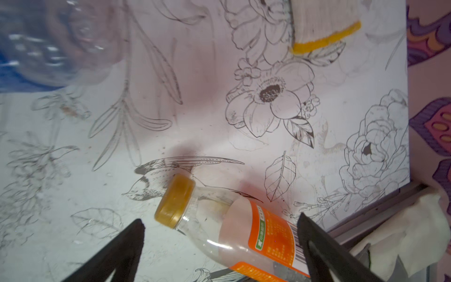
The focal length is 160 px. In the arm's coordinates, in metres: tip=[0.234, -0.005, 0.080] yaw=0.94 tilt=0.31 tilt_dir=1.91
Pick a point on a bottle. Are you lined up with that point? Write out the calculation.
Bottle: pixel (242, 235)
Spot straight below the gripper: (209, 173)
Offset right in the picture ≈ 0.022 m
Offset up in the picture ≈ -0.033 m
Picture right, in the arm's axes = (cos(yaw), sin(yaw)) = (cos(0.94), sin(0.94)) = (0.590, 0.808)
Picture up, in the arm's axes = (-sin(yaw), cos(yaw)) = (-0.808, 0.590)
Move = offset right * picture right + offset up * picture up = 0.022 * (0.590, 0.808) + (-0.033) * (-0.808, 0.590) = (0.040, -0.002) m
New position = tip + move = (0.234, -0.005) + (0.040, -0.002) = (0.274, -0.007) m
Distance to move = sqrt(0.040^2 + (-0.002)^2) = 0.040 m
Lined up (within 0.02 m)? 0.040 >= 0.02, so no
